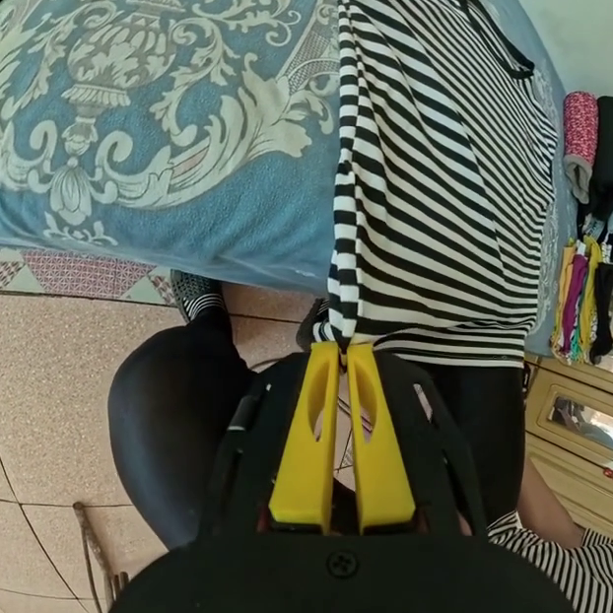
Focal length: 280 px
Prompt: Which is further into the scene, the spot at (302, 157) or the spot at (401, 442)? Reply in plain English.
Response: My answer is the spot at (302, 157).

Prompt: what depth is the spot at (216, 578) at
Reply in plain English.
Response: I'd say 37mm.

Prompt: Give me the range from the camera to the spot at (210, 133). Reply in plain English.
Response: Estimated at 136mm.

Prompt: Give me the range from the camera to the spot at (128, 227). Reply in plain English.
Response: Maybe 144mm.

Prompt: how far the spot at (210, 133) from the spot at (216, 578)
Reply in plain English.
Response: About 183mm, straight-line.

